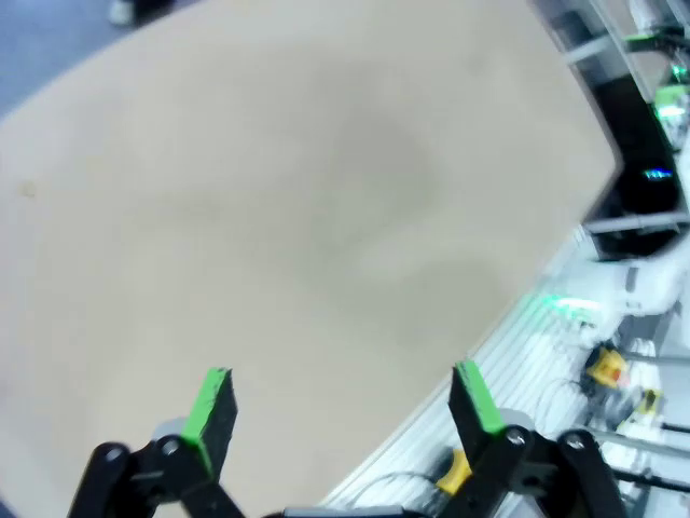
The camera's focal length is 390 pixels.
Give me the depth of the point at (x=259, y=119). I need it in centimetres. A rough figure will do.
41 cm
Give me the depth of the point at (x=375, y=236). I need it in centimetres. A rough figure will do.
46 cm
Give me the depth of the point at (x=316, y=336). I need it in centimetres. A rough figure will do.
43 cm
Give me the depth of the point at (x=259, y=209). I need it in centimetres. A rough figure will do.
41 cm
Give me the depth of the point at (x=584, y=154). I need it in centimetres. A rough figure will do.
65 cm
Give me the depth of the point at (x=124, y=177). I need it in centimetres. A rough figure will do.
35 cm
